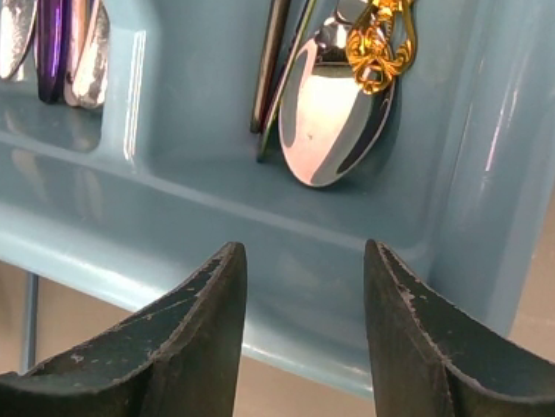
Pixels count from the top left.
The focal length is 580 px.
distance camera point (520, 385)
(A) 65 millimetres (B) 92 millimetres
A
What's the straight distance from point (281, 74) over to point (165, 146)?
(A) 244 millimetres (B) 50 millimetres (C) 85 millimetres (D) 144 millimetres
B
Which is closer to the camera if you compare point (504, 136) and point (251, 34)?
(A) point (504, 136) (B) point (251, 34)
A
Kindly provide the distance between point (504, 136) and point (251, 34).
(A) 67 millimetres (B) 116 millimetres (C) 39 millimetres (D) 200 millimetres
B
Depth-wise, point (22, 115) or point (212, 181): which comes first?
(A) point (212, 181) (B) point (22, 115)
A
From the camera, how far is point (281, 74)?
(A) 148 millimetres (B) 215 millimetres
B
Depth to point (165, 146), please.
(A) 458 millimetres (B) 1000 millimetres (C) 209 millimetres (D) 2185 millimetres
C
